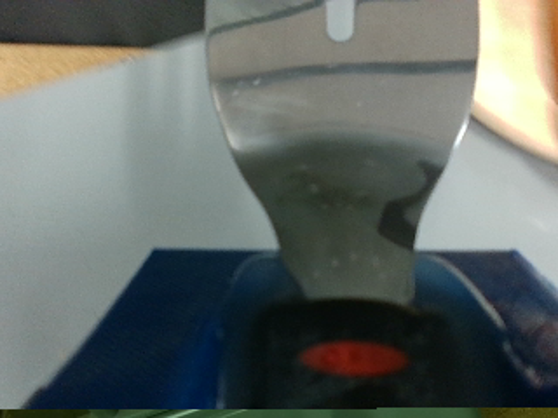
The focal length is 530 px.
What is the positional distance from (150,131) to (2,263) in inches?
2.47

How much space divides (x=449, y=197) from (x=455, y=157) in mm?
15

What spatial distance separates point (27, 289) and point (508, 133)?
162 mm

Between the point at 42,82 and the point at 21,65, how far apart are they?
0.024m

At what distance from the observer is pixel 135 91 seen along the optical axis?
7.31 inches

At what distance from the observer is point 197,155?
0.179 meters

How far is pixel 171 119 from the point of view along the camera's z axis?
0.183m

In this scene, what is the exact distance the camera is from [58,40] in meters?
0.459

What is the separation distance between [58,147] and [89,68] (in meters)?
0.310

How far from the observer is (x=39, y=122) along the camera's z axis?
0.181m

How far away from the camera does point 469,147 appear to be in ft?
0.610

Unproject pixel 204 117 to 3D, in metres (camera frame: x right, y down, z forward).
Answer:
(-0.029, -0.031, 0.184)

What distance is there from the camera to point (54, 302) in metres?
0.167

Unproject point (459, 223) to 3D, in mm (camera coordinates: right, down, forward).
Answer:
(58, 5, 180)

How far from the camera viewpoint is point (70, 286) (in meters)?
0.168

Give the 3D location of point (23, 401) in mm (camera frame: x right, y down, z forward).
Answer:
(-79, 58, 159)

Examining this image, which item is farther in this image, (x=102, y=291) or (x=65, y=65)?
(x=65, y=65)

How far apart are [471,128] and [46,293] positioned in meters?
0.151

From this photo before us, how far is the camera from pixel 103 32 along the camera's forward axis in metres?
0.449

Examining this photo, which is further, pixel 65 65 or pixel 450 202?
pixel 65 65
